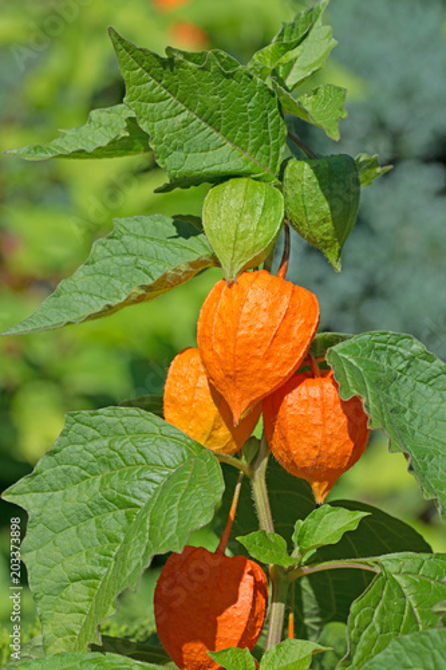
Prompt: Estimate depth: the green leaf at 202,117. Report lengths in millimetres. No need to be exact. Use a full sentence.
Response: Seen from the camera, the green leaf at 202,117 lies at a depth of 442 millimetres.

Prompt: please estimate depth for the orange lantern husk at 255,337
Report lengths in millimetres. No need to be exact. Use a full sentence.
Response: The distance between the lens and the orange lantern husk at 255,337 is 438 millimetres.

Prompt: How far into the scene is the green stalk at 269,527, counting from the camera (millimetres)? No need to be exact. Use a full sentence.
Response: The range from the camera to the green stalk at 269,527 is 462 millimetres.

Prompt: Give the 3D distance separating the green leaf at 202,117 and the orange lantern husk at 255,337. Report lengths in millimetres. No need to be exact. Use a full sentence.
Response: Going straight from the green leaf at 202,117 to the orange lantern husk at 255,337 covers 79 millimetres.

